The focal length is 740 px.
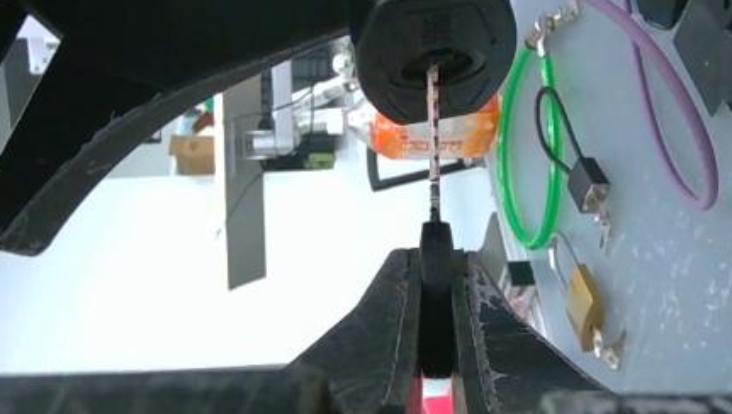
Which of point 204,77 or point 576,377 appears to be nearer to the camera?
point 576,377

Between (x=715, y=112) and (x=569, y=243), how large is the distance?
268 mm

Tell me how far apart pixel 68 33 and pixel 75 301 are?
283.4 cm

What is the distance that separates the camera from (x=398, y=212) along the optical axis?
3.05 metres

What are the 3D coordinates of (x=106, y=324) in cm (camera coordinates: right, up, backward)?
(-90.7, -41.0, -276.7)

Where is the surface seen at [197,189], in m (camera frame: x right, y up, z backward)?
(-0.671, 0.078, -3.088)

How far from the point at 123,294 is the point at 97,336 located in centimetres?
17.0

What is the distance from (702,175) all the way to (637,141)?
3.50 inches

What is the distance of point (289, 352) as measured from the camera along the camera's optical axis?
2.73 metres

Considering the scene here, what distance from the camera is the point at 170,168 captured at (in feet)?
10.26

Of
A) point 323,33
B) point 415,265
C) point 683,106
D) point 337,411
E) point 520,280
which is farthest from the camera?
point 520,280

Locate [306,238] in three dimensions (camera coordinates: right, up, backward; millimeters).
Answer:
(-226, -119, -2986)

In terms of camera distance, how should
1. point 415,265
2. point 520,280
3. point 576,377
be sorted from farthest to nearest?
point 520,280 → point 415,265 → point 576,377

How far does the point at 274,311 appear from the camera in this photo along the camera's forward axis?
281.3 cm

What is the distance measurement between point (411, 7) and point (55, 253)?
3.04 metres

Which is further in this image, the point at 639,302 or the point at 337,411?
the point at 639,302

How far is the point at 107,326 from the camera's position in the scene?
276.8cm

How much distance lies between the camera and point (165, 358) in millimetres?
2712

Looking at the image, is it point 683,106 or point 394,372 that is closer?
point 394,372

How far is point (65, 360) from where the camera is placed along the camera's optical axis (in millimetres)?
2700

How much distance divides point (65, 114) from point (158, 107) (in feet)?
0.06

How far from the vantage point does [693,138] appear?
1.351 feet

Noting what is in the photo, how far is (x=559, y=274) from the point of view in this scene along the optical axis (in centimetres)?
67.4
